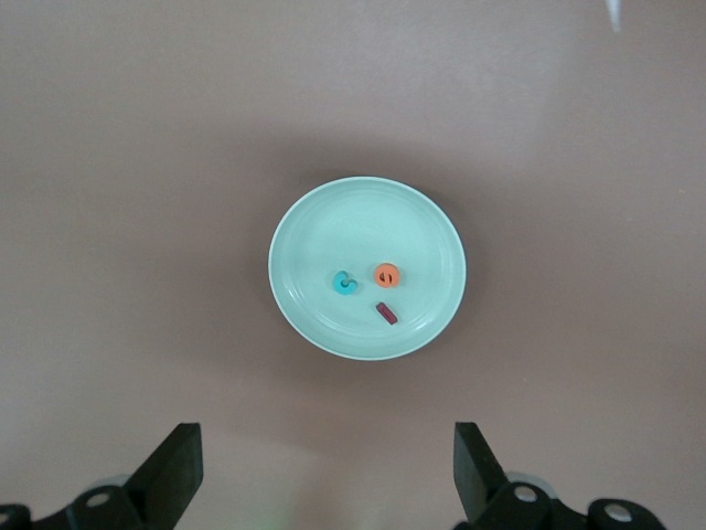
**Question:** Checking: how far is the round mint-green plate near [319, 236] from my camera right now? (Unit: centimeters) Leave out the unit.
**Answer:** 43.8

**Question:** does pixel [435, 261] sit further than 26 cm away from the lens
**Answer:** yes

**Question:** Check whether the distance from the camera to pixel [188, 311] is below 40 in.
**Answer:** yes

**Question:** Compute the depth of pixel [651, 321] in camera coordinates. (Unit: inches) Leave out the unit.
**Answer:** 17.4

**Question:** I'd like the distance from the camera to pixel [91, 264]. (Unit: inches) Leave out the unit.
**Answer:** 18.9

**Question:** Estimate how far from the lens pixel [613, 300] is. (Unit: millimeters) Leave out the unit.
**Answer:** 437

